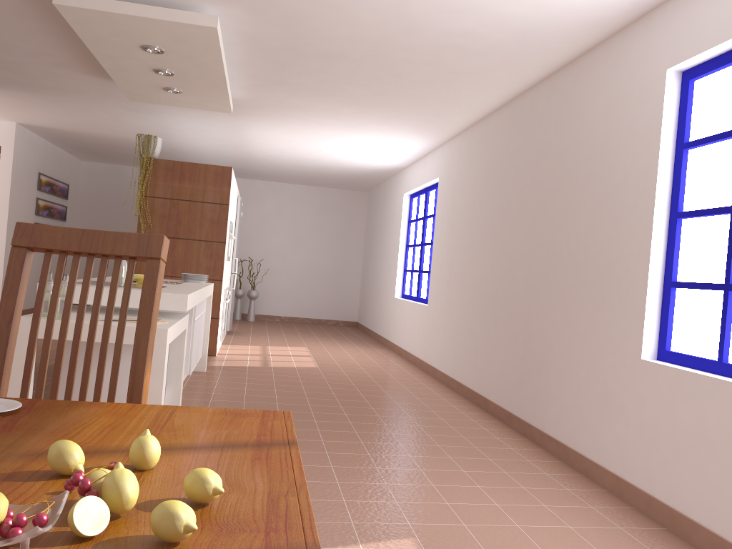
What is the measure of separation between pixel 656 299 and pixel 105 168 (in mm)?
9969

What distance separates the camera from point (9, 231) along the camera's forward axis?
7.99 metres

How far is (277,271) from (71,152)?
3.85 m

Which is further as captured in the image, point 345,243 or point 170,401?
point 345,243

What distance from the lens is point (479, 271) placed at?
5.51m

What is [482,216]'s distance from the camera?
556 cm

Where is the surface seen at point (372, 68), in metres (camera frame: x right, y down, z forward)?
(0.05, -1.50, 4.60)

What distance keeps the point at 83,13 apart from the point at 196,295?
181cm

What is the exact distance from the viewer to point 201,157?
30.7ft

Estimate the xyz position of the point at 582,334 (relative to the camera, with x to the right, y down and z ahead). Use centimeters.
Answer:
(126, 35, 370)

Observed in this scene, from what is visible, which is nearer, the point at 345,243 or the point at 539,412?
the point at 539,412

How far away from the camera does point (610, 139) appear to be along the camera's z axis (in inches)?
141

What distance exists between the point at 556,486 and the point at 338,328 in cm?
796

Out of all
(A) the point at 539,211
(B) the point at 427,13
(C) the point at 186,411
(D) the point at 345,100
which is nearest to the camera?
(C) the point at 186,411

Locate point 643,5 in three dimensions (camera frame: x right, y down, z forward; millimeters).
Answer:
(1413, -1373, 3234)

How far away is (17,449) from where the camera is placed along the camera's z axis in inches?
33.5

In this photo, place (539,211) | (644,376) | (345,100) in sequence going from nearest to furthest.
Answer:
1. (644,376)
2. (539,211)
3. (345,100)

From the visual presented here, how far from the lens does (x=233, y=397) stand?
187 inches

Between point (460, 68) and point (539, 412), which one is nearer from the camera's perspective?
point (539, 412)

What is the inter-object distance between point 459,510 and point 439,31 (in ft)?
8.85

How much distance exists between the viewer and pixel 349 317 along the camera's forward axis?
11.7 meters

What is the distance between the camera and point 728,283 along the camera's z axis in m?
2.71

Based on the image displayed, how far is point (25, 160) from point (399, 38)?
250 inches
